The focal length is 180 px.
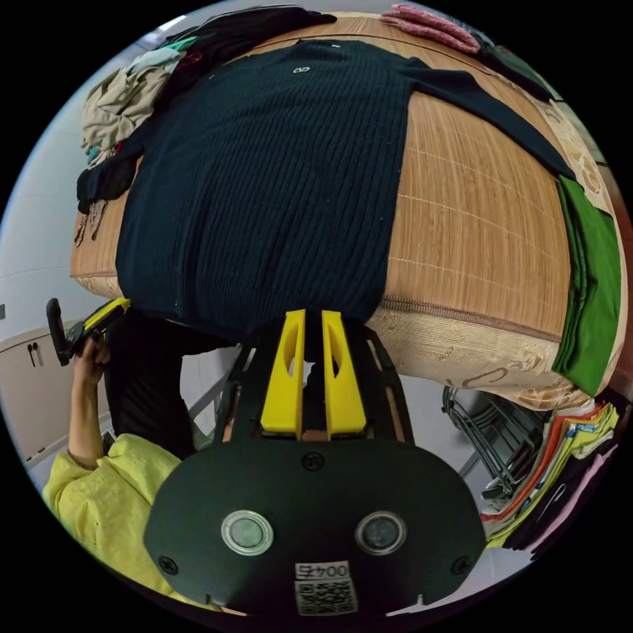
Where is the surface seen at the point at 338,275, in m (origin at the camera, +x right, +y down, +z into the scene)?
(0.022, -0.043, 0.176)

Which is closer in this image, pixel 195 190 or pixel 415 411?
pixel 195 190

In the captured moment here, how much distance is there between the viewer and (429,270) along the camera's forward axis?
6.46 inches

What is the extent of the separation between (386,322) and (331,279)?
7.1 centimetres

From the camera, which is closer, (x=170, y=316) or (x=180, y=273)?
(x=180, y=273)

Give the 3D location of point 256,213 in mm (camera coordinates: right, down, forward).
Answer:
(-68, -122, 186)

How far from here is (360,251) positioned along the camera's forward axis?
16.6 cm

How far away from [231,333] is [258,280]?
0.278ft

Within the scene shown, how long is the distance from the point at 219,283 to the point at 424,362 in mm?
267

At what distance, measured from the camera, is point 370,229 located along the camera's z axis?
0.539 feet

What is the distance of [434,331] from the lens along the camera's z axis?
17.2 cm

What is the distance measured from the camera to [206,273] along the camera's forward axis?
207 mm

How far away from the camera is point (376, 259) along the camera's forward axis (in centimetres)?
16.5

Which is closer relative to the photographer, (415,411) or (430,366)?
(430,366)

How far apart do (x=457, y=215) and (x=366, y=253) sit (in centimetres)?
12.4

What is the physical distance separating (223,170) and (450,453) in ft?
4.930

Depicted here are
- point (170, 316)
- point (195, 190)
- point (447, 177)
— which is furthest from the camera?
point (170, 316)

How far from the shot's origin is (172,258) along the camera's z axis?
8.57 inches

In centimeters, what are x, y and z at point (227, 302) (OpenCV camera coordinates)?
(-11.0, -2.0, 21.1)

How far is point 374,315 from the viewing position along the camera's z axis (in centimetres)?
18.2

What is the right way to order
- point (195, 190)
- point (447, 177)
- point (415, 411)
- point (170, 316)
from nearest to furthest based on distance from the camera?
point (447, 177) < point (195, 190) < point (170, 316) < point (415, 411)

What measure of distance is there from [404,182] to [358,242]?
9.6 centimetres

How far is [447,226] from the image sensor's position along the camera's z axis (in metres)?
0.153
